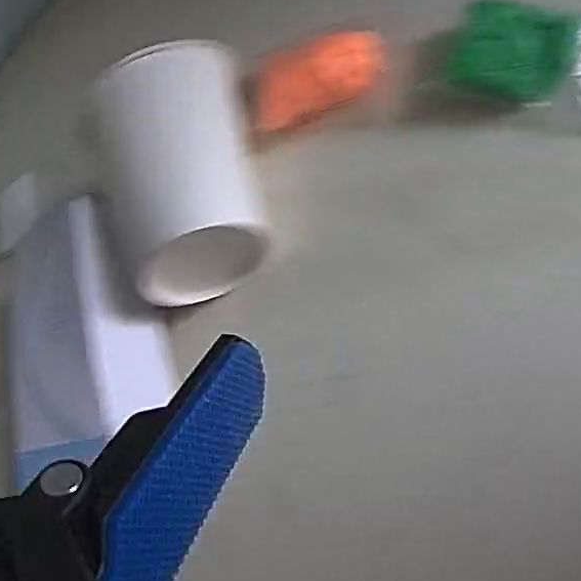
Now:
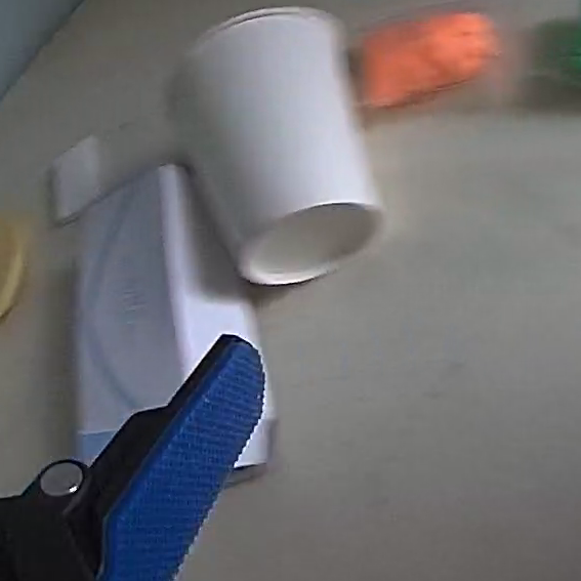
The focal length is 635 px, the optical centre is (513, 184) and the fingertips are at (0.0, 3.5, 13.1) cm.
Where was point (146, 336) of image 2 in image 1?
[70, 362]
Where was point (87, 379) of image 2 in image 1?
[23, 406]
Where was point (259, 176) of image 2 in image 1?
[150, 205]
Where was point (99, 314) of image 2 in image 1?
[31, 342]
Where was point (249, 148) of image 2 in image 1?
[142, 179]
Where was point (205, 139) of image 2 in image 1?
[108, 173]
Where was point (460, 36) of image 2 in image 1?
[346, 55]
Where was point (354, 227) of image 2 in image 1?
[244, 248]
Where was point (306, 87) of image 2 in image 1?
[196, 117]
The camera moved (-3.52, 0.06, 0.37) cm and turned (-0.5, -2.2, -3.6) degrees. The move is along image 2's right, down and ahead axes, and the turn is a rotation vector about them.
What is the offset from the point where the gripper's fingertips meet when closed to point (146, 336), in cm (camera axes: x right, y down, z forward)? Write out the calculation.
Same point in image 1: (70, 362)
Lens distortion: too large to triangulate
Depth by eye ≈ 19.0 cm
Right of the camera ≈ -12.8 cm
Down from the camera ≈ 5.3 cm
Offset = (right, down, depth) - fingertips = (-12.8, 5.3, 19.0) - (0.0, 3.5, 13.1) = (-12.8, 1.8, 5.9) cm
Is that point where the fingertips would close? no
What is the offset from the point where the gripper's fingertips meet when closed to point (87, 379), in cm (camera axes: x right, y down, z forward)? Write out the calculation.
Same point in image 1: (23, 406)
Lens distortion: too large to triangulate
Depth by eye ≈ 18.9 cm
Right of the camera ≈ -15.9 cm
Down from the camera ≈ 7.3 cm
Offset = (right, down, depth) - fingertips = (-15.9, 7.3, 18.9) - (0.0, 3.5, 13.1) = (-15.9, 3.8, 5.8) cm
Is that point where the fingertips would close? no
